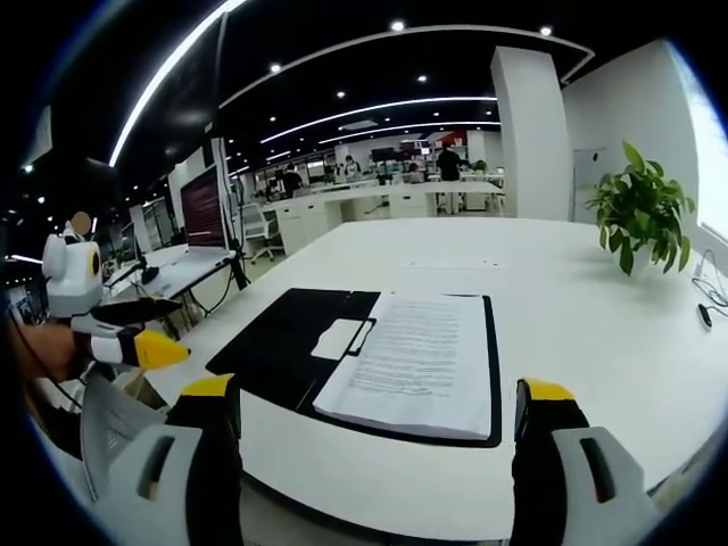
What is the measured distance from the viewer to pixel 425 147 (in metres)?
4.59

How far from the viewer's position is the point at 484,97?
11.579 feet

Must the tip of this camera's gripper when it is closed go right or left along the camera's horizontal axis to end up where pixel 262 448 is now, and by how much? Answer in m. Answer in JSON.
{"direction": "left", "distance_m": 0.141}

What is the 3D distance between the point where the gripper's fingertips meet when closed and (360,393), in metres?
0.18

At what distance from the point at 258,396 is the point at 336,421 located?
0.13 metres

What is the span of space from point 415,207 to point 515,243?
180.3 cm

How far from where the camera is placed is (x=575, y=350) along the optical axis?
10.59 inches

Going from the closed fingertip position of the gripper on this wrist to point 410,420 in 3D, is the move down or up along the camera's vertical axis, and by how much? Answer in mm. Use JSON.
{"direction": "down", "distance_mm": 96}

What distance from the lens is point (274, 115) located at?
3.92 metres

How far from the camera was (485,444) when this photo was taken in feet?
0.64

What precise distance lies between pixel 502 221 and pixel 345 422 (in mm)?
1060

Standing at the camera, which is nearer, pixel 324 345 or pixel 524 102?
pixel 324 345

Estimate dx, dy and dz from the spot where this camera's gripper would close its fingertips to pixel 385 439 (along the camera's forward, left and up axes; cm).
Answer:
(10.1, -0.9, -11.9)

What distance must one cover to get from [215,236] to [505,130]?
315.0 centimetres

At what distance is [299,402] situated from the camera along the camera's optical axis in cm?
28.8

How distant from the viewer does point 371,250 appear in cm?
80.5

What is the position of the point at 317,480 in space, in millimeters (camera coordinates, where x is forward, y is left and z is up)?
(182, 59, -213)

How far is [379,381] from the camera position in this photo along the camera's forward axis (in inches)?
11.63

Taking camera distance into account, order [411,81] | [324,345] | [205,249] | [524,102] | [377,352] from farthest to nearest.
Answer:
[411,81]
[524,102]
[205,249]
[324,345]
[377,352]

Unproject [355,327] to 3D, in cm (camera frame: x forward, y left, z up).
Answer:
(43.4, 3.3, -8.8)

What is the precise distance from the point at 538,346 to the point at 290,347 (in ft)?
1.38

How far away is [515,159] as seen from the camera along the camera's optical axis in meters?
2.11

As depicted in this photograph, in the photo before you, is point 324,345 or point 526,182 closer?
point 324,345

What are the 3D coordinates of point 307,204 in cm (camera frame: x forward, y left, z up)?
(269.3, 78.5, 89.2)

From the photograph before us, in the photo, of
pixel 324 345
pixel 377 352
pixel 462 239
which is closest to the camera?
pixel 377 352

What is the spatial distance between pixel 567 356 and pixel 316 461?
37.4 cm

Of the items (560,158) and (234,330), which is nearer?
(234,330)
